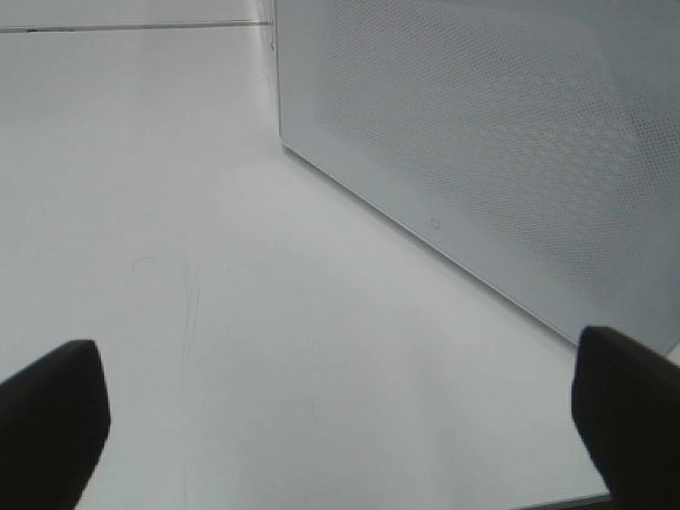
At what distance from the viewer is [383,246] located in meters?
0.465

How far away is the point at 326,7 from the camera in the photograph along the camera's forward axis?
15.38 inches

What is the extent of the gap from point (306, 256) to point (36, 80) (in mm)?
360

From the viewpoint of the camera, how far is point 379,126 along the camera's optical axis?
16.51 inches

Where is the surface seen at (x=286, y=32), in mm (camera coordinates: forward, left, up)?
(435, 40, 169)

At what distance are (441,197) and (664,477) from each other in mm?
331

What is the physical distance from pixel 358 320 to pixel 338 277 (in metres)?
0.042

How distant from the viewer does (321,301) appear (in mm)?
429

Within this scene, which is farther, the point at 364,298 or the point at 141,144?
the point at 141,144

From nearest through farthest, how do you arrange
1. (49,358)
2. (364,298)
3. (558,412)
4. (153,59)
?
(49,358), (558,412), (364,298), (153,59)

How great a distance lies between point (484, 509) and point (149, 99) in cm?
47.2

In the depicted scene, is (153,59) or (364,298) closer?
(364,298)

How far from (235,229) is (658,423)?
15.93 inches

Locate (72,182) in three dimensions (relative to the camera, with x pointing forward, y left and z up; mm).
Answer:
(501, 230, 63)

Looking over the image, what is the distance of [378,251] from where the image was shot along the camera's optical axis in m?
0.462

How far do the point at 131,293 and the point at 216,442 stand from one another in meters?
0.134

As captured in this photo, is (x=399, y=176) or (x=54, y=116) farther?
(x=54, y=116)

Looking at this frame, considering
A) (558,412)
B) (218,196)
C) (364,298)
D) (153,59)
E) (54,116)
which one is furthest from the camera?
(153,59)

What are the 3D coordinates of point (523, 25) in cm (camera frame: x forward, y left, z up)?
(29.5, -9.5, 11.9)

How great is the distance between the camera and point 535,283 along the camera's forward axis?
39.9cm

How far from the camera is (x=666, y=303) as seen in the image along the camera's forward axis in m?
0.327

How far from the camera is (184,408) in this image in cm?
37.4

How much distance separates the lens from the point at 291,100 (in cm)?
48.1
